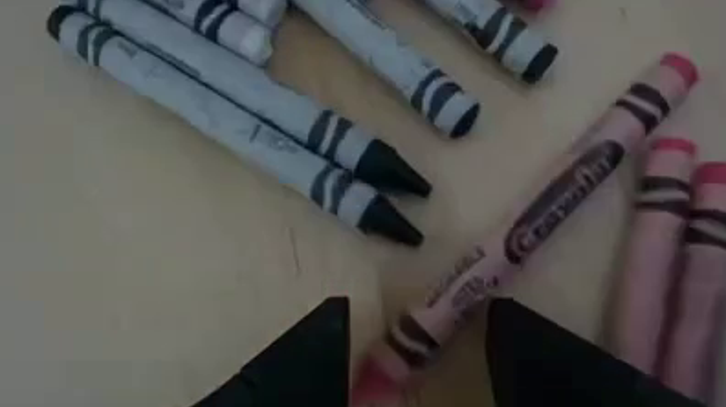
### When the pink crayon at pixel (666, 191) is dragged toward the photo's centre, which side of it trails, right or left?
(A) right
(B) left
A

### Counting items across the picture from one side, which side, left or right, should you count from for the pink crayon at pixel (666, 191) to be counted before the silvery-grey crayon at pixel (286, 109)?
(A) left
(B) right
B

